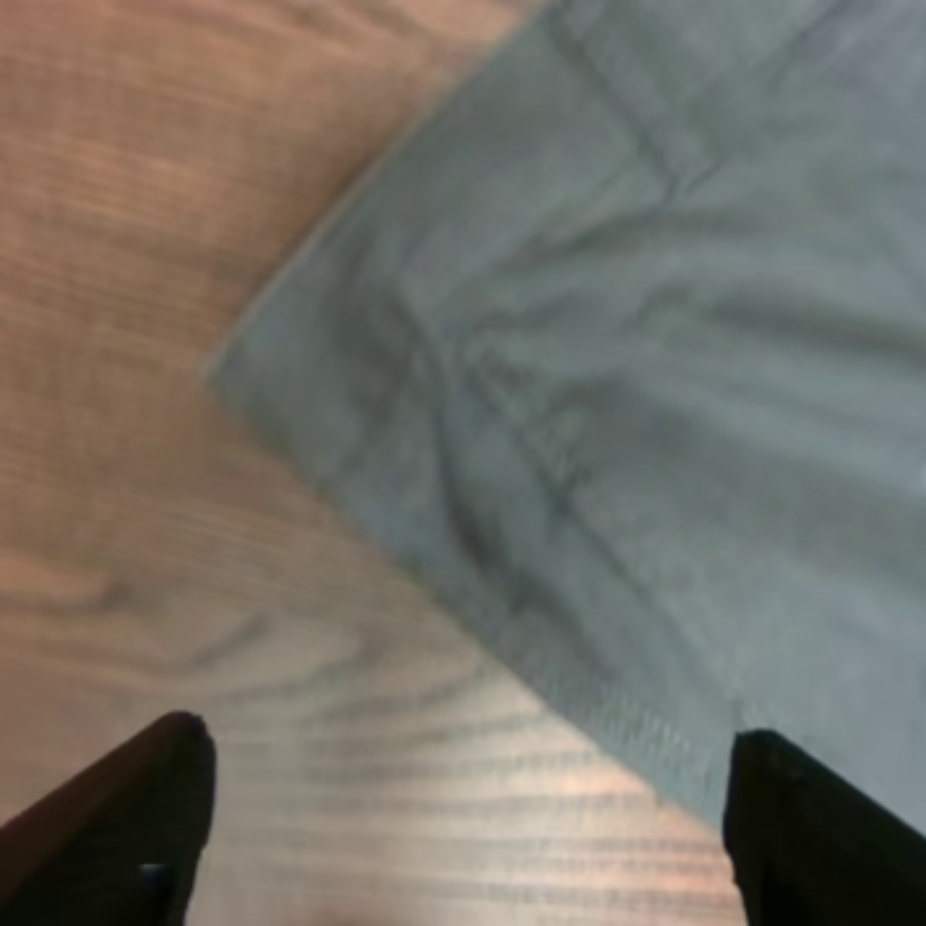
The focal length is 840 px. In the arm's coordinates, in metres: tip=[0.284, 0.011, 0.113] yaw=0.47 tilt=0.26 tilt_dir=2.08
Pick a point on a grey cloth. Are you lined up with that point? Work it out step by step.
Grey cloth: pixel (767, 351)
Where the gripper would land: (475, 503)
Gap right in the picture ≈ 0.072 m
Gap up in the picture ≈ 0.040 m
Picture right, in the arm's axes = (cos(yaw), sin(yaw)) = (cos(0.47), sin(0.47)) = (0.892, 0.453)
Picture up, in the arm's axes = (-sin(yaw), cos(yaw)) = (-0.453, 0.892)
Move = gap right × picture right + gap up × picture up = 0.072 × (0.892, 0.453) + 0.040 × (-0.453, 0.892) = (0.046, 0.068) m
Goal = tip + move = (0.284, 0.011) + (0.046, 0.068) = (0.330, 0.079) m
Distance to move = √(0.046² + 0.068²) = 0.082 m
Lined up (within 0.02 m)? 0.082 ≥ 0.02, so no
